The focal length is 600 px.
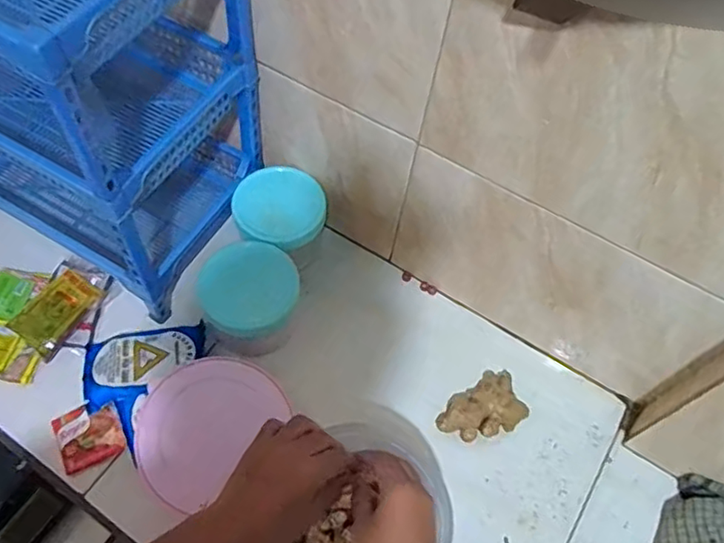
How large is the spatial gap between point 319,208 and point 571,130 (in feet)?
1.19

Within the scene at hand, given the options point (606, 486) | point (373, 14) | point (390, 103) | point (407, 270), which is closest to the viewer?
point (373, 14)

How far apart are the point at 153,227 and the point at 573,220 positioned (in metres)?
0.57

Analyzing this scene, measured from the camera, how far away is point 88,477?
27.44 inches

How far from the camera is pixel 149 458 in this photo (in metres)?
0.67

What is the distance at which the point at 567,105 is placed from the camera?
1.812ft

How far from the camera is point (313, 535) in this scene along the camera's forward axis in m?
0.62

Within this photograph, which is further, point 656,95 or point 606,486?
point 606,486

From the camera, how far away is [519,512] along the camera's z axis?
0.73 m

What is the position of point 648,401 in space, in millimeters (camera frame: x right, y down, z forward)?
(364, 167, 789)

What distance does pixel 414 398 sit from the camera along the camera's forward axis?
0.78 m

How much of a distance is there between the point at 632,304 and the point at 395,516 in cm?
35.6

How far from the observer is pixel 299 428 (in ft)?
1.91

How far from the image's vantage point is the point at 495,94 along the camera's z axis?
58.5 cm

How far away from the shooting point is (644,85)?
1.640 feet

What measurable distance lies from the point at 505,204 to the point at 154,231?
49.7cm

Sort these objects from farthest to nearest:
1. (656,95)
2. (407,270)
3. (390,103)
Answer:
1. (407,270)
2. (390,103)
3. (656,95)

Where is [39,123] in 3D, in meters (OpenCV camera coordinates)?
(-0.479, -0.220, 0.860)

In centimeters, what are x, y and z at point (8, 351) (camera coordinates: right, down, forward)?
(-45.9, 10.4, 74.1)

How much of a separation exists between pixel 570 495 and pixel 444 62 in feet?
1.73

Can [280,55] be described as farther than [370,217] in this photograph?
No

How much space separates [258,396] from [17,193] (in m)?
0.53

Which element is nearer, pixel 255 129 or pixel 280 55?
pixel 280 55
